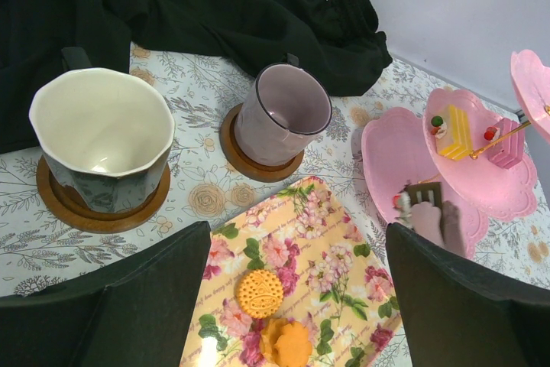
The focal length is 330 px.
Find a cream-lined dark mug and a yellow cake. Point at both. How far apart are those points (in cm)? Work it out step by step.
Cream-lined dark mug: pixel (298, 92), depth ≈ 38.1 cm
Yellow cake: pixel (453, 141), depth ≈ 39.2 cm
Offset in the image plane ≈ 19.4 cm
Depth offset = 39.2 − 38.1 = 1.1 cm
Total distance = √(offset in the image plane² + depth offset²) = √(19.4² + 1.1²) = 19.4 cm
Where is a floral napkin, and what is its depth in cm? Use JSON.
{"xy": [293, 237], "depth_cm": 38.2}
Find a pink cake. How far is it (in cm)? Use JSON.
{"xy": [507, 151], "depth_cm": 43.6}
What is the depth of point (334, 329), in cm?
36.2
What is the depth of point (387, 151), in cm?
51.6
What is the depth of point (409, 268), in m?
0.12
